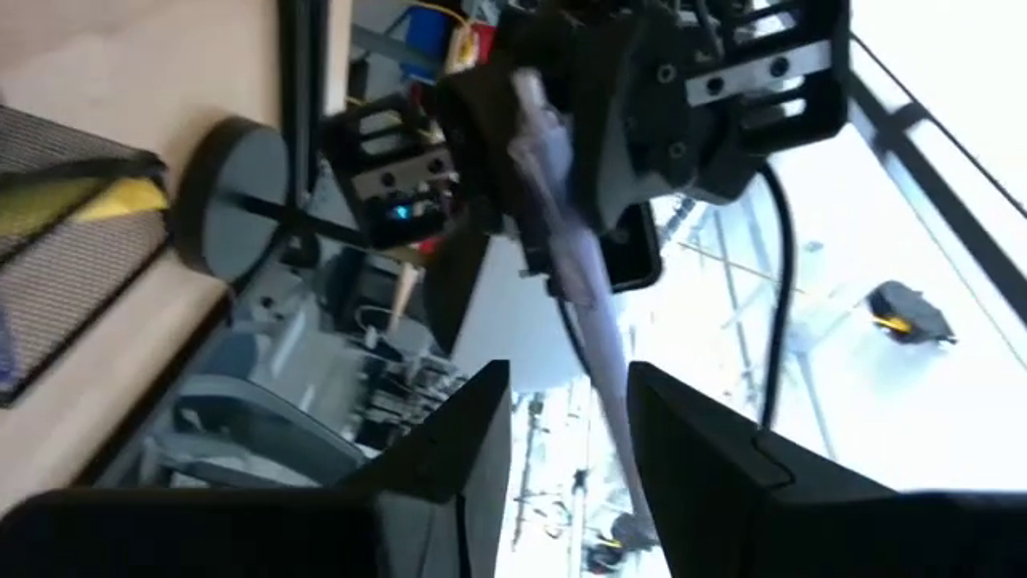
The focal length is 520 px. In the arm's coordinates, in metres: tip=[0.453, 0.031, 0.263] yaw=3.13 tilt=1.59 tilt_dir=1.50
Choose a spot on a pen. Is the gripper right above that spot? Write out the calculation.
Pen: pixel (589, 278)
Spot straight below the gripper: left of the image
Error right in the image ≈ 0.014 m
Error up in the image ≈ -0.025 m
Image right, in the arm's axes = (cos(yaw), sin(yaw)) = (cos(3.13), sin(3.13)) = (-1.000, 0.012)
Image up, in the arm's axes = (-sin(yaw), cos(yaw)) = (-0.012, -1.000)
Move = error right × image right + error up × image up = 0.014 × (-1.000, 0.012) + (-0.025) × (-0.012, -1.000) = (-0.014, 0.025) m
New position = tip + move = (0.453, 0.031) + (-0.014, 0.025) = (0.439, 0.056) m
Distance to move = √((-0.014)² + 0.025²) = 0.029 m
Lined up (within 0.02 m)? 0.029 ≥ 0.02, so no
